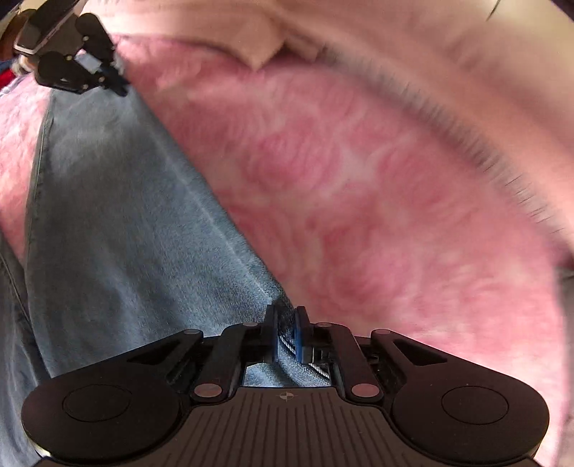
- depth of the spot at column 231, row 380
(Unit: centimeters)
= 6.2
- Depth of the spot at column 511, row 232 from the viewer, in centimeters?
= 32.0
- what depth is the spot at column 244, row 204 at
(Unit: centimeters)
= 25.8
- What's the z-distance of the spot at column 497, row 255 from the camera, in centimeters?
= 29.2
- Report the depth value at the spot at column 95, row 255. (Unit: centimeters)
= 20.6
